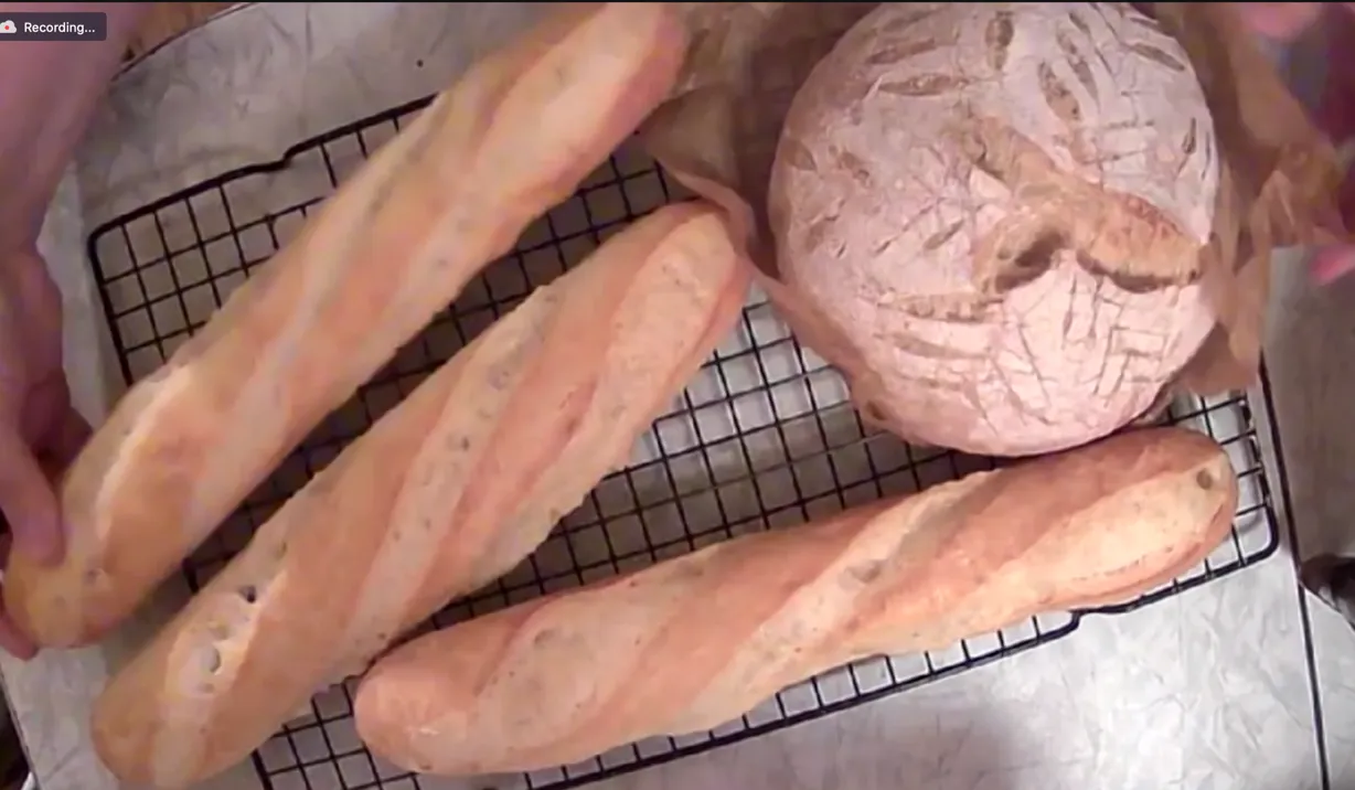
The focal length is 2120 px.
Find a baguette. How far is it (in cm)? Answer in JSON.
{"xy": [795, 605], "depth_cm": 84.5}
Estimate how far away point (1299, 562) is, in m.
0.94
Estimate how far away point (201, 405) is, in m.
0.84
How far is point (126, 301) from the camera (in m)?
0.93
